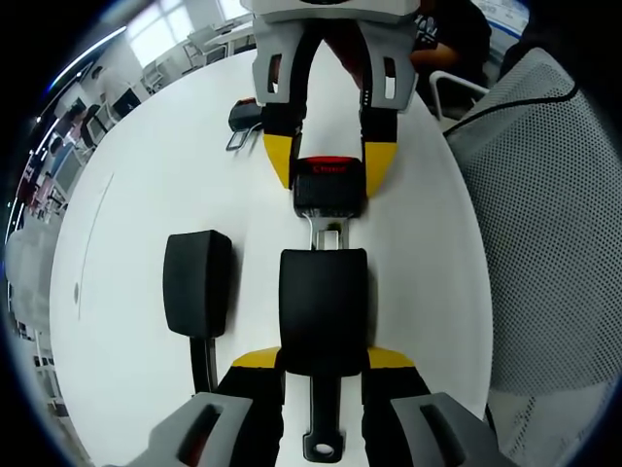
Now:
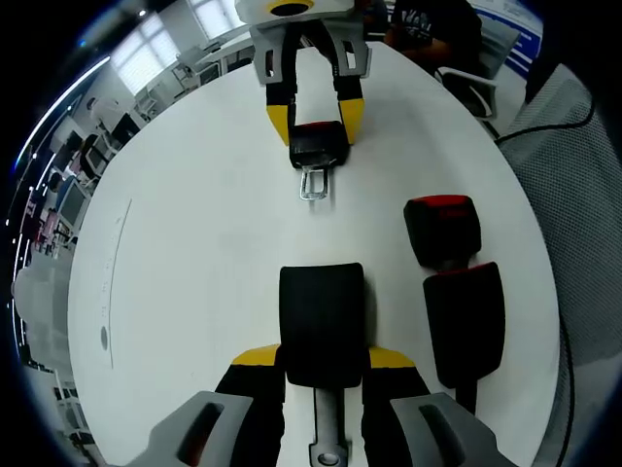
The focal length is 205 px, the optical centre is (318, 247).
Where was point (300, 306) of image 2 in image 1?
[174, 250]
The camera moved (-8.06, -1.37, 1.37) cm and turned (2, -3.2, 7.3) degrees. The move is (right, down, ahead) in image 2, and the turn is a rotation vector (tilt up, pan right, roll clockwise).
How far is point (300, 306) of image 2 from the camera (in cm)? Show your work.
Match in image 1: (174, 250)
Lens distortion: too large to triangulate
Estimated depth ≈ 10.6 cm
